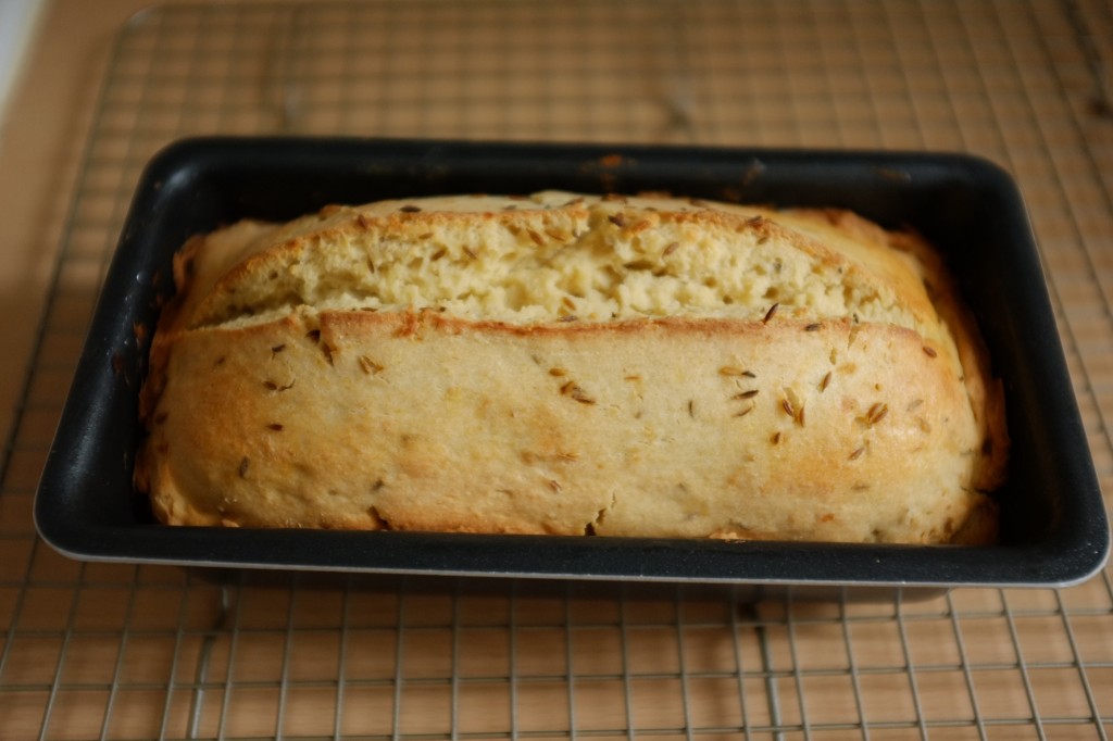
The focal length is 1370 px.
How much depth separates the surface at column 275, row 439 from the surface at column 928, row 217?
52mm
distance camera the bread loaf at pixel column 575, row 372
337mm
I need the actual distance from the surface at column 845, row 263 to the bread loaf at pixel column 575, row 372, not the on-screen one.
78mm
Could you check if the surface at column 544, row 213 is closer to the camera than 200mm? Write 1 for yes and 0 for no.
0
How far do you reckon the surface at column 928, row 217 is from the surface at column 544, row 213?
113mm
